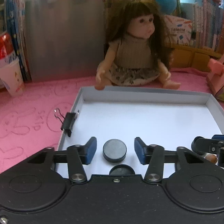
Operator: Compared with the doll at (134, 53), is the black disc at (115, 150) closer to the camera? Answer yes or no.
Robot: yes
Operator: Checking: how far is the black binder clip at (68, 121) from my camera right now?
Robot: 180 mm
Operator: How far into the scene is the shallow white tray at (144, 90), counting from the camera?
Robot: 247 mm
Operator: Is the surface at (77, 124) out past 300 mm from the camera? Answer yes or no.
Robot: no
Operator: Which is further into the scene, the surface at (139, 5) or the surface at (47, 109)?
Robot: the surface at (47, 109)
